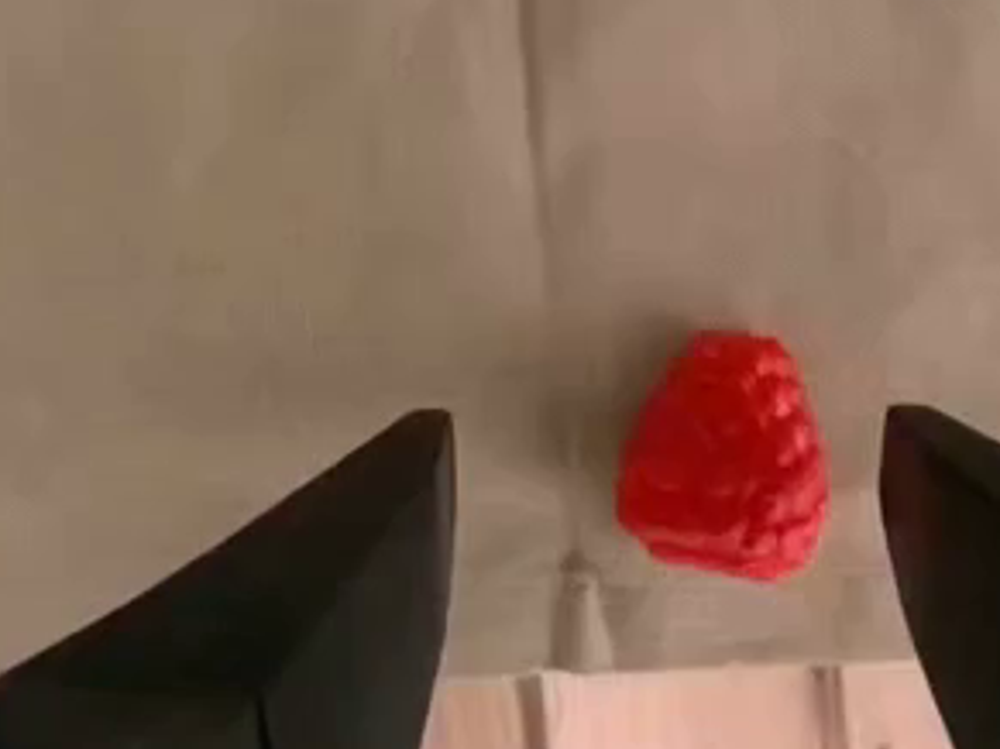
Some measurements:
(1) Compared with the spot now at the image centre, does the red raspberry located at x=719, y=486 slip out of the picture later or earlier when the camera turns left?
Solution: Earlier.
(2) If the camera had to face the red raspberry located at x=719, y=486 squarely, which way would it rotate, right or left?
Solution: Right.
